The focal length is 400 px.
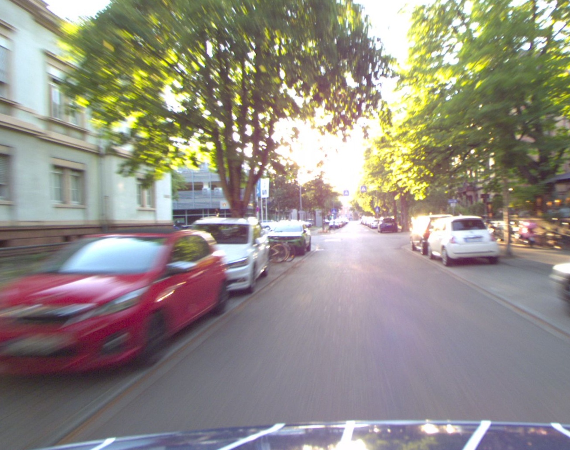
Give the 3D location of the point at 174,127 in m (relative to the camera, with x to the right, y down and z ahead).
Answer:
(-3.21, -2.98, 12.98)

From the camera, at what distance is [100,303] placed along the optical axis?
4341 millimetres

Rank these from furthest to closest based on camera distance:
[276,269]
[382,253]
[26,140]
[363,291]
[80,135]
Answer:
[80,135], [382,253], [26,140], [276,269], [363,291]

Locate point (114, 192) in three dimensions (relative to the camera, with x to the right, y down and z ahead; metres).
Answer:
(-7.83, -1.52, 20.73)

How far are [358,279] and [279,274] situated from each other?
2990 millimetres

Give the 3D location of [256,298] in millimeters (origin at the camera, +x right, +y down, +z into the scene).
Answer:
(-532, 1623, 9042)

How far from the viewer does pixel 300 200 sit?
155 ft

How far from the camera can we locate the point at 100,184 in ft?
67.6

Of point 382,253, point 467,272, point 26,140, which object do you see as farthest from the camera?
point 382,253

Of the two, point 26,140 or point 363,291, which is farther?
point 26,140

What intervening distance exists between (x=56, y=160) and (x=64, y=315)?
1589 centimetres

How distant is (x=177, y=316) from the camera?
516 centimetres

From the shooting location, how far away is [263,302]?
8502 mm

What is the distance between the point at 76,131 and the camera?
19.2 meters

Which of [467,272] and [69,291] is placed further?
[467,272]

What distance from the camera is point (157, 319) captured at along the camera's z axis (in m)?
4.66

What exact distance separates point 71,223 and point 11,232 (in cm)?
356

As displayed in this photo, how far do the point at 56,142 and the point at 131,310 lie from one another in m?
15.9

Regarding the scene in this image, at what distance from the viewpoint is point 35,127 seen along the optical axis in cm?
1704

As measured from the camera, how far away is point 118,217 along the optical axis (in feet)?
69.1

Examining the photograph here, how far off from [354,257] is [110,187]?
12.2 metres

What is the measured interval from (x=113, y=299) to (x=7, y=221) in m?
13.3

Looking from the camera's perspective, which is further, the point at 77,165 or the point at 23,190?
the point at 77,165
